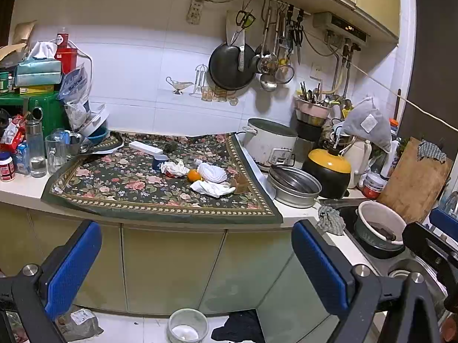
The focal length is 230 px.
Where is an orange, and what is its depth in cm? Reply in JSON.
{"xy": [192, 175], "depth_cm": 79.2}
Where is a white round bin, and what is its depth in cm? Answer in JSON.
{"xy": [188, 324], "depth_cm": 90.6}
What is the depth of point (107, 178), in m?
0.729
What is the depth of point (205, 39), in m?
0.943
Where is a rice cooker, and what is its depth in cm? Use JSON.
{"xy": [269, 141], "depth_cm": 91.9}
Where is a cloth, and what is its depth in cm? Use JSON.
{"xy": [242, 326], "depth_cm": 93.9}
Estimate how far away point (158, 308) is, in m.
0.889
